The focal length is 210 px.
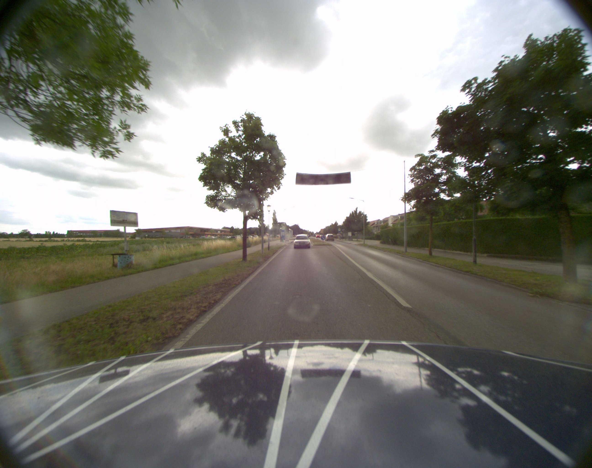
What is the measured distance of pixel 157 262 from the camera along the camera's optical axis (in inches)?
444

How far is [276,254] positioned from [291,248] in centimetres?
659

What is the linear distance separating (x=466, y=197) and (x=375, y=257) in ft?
23.7

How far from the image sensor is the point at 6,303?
5303mm

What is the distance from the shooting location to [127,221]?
9671mm

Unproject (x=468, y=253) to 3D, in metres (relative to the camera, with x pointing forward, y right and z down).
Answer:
(13.46, 11.09, 1.08)

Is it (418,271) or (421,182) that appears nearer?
(418,271)

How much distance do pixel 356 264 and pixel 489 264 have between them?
6.37m

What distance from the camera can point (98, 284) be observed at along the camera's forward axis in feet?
24.4

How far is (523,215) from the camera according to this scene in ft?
23.0

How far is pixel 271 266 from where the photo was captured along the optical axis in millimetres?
10728

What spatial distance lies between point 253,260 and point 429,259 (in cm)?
1019

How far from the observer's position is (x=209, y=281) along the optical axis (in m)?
7.48

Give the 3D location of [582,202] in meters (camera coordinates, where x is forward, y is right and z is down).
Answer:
(4.94, 6.78, -0.80)

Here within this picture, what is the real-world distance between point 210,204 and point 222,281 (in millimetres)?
5117

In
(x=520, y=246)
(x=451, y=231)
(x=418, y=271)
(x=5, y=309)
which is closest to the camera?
(x=5, y=309)

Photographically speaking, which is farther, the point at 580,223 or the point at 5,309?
the point at 580,223

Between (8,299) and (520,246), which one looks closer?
(8,299)

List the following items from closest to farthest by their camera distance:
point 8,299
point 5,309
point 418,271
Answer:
1. point 5,309
2. point 8,299
3. point 418,271

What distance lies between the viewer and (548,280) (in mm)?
6428

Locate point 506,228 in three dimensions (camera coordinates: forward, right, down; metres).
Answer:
(11.36, 11.46, -0.44)

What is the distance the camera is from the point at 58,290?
252 inches

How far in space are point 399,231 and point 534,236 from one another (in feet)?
39.1
